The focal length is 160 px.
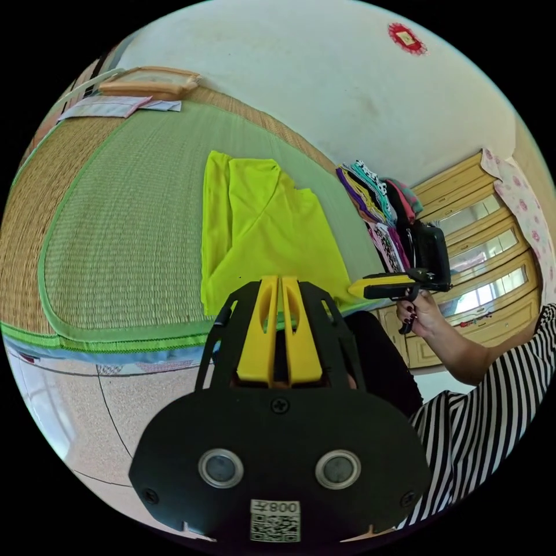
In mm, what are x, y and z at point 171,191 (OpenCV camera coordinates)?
(-186, -155, 217)

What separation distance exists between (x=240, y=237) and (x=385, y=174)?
167.6cm

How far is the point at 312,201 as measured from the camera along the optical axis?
1.503 ft

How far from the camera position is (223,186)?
0.267m

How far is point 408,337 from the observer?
131.8 centimetres

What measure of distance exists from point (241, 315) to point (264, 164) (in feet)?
1.347

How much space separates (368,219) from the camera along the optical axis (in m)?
0.920

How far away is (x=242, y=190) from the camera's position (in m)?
0.283

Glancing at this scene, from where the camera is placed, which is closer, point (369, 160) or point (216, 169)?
point (216, 169)

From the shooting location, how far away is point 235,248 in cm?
23.6

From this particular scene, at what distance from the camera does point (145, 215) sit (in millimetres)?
178

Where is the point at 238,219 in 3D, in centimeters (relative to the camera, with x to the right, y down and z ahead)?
(-7.0, -10.6, 25.9)

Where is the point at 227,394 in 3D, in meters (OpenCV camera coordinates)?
(-0.019, 0.041, 0.049)

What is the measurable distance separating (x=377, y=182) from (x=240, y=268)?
104.7 centimetres

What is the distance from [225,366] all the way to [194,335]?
0.144 m

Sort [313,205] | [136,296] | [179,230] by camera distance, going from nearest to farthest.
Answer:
[136,296] → [179,230] → [313,205]

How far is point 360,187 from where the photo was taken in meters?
0.847

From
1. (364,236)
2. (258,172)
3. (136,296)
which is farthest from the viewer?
(364,236)

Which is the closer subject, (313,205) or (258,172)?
(258,172)

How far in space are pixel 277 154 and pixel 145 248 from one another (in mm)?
558

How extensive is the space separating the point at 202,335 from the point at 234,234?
15.8cm

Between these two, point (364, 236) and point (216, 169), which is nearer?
point (216, 169)

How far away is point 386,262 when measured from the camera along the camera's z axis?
85.8cm
